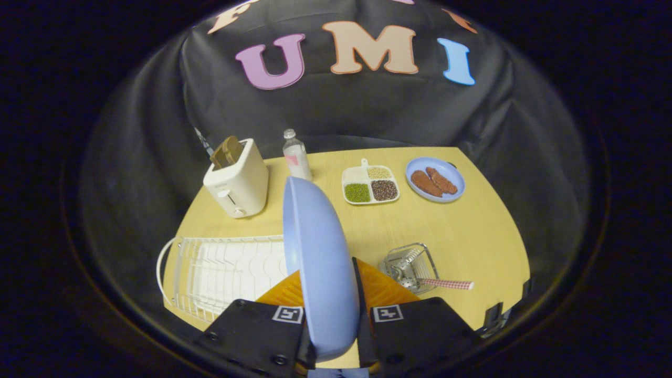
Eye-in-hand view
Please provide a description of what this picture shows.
A robotic gripper holds a blue dish above a light wooden table bearing kitchen items, with dark fabric and large colored letters in the background.
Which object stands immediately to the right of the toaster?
A clear bottle
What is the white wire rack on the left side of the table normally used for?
It is normally used for holding washed dishes while they dry.
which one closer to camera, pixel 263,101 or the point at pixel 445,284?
It's the point at pixel 445,284.
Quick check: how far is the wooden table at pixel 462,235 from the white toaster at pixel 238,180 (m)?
Estimated: 0.596 m.
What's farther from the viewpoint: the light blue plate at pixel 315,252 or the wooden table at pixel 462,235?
I'd go with the wooden table.
